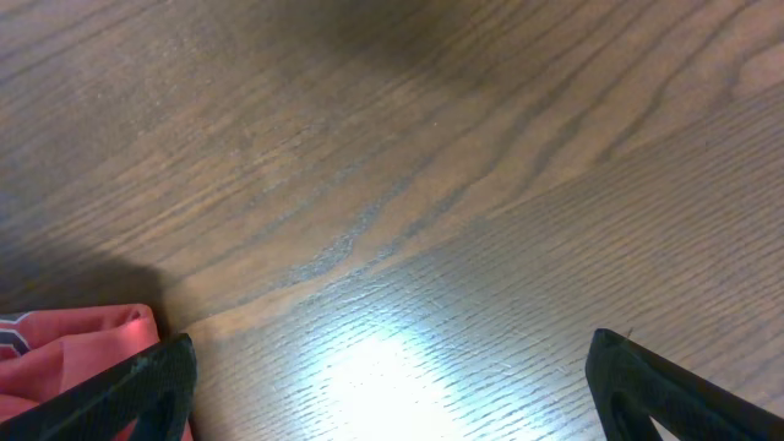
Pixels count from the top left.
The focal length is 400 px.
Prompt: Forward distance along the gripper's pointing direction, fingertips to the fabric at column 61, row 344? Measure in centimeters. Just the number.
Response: 10.4

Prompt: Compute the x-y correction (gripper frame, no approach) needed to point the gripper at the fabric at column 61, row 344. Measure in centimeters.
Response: left by 19.0, down by 9.0

